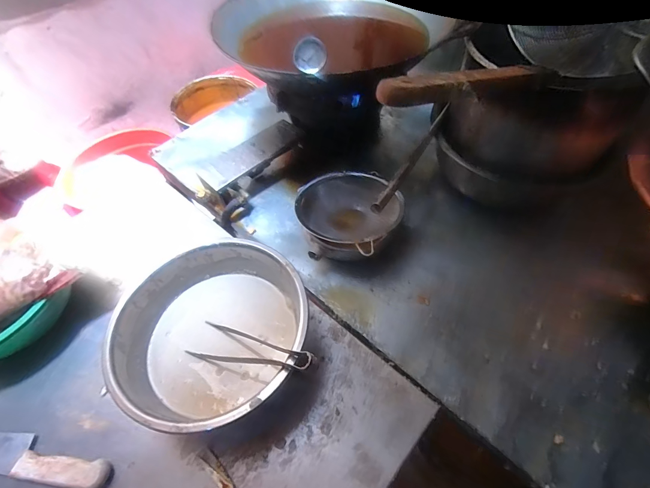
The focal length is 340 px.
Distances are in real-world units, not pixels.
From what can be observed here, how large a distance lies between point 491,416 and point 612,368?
213 millimetres

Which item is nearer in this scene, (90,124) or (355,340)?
(355,340)

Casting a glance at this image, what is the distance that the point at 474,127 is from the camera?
0.57 m

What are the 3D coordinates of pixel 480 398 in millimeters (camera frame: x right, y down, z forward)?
(227, 227, 493)

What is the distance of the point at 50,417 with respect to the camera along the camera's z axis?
0.52m

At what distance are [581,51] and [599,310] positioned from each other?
0.43m

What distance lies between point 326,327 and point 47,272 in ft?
1.47

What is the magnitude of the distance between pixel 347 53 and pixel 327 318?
1155mm

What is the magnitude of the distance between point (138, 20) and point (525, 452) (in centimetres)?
219.3

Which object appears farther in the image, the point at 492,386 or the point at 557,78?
the point at 492,386

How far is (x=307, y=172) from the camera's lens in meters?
0.80

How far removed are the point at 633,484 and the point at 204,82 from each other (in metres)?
1.48

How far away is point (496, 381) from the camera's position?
1.656ft

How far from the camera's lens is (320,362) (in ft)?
1.74

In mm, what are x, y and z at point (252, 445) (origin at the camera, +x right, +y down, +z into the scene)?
(-101, 283, 472)

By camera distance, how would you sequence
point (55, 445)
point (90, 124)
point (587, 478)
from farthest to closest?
point (90, 124) → point (55, 445) → point (587, 478)

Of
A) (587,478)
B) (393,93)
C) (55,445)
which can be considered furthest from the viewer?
(55,445)

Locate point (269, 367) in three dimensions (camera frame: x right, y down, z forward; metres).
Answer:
(-0.080, 0.181, 0.492)

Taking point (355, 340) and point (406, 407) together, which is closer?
point (406, 407)

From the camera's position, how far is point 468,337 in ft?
1.78

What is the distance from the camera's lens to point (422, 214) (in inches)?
27.59

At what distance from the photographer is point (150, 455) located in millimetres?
471

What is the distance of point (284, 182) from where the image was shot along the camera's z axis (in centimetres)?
79.6
